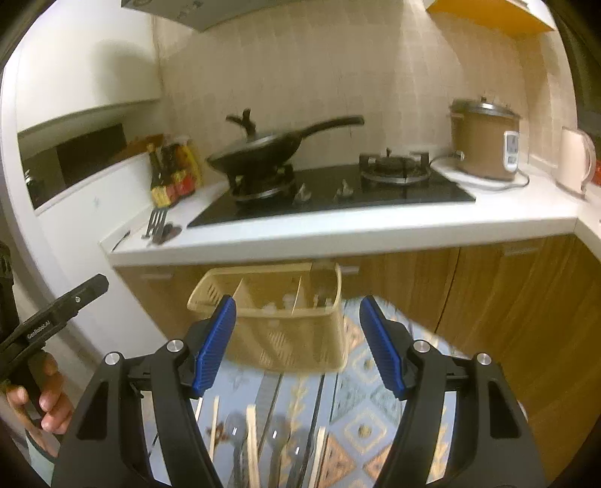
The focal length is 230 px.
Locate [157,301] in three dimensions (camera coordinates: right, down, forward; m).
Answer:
(-0.469, 0.192, 0.647)

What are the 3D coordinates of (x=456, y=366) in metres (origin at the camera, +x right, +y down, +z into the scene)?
(0.057, 0.045, 0.061)

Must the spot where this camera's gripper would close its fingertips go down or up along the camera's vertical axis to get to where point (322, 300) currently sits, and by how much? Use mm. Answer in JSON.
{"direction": "down", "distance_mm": 32}

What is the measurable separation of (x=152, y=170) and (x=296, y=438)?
921 mm

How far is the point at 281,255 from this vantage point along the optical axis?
44.6 centimetres

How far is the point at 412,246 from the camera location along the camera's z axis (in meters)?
0.393

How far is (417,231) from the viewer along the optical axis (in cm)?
37.6

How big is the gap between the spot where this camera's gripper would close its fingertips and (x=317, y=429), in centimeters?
21.5

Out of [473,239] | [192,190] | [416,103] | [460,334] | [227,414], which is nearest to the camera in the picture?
[227,414]

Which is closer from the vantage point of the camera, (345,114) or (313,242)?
(313,242)

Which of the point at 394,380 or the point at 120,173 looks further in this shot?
the point at 120,173

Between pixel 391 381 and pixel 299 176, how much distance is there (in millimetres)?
741

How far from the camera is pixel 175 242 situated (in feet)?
1.653

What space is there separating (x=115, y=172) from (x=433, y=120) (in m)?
1.235

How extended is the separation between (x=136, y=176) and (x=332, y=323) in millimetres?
888

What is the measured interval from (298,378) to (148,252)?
1.571 feet

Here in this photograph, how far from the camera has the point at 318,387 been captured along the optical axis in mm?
272

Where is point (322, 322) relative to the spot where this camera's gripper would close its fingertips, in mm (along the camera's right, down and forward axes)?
(23, 42, 92)

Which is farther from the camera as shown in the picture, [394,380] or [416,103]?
[416,103]

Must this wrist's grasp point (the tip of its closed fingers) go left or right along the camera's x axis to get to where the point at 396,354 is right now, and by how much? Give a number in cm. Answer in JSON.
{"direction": "right", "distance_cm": 3.4}

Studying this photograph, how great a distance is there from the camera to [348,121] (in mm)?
482

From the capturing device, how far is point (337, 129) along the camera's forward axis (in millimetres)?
828

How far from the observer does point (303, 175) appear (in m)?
0.753

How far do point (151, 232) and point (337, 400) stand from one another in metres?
0.552

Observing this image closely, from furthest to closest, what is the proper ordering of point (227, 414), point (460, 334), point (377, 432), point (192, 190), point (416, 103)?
point (192, 190) → point (416, 103) → point (460, 334) → point (227, 414) → point (377, 432)

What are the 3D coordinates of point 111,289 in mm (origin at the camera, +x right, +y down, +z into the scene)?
(-625, 150, 573)

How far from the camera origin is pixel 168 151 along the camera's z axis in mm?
772
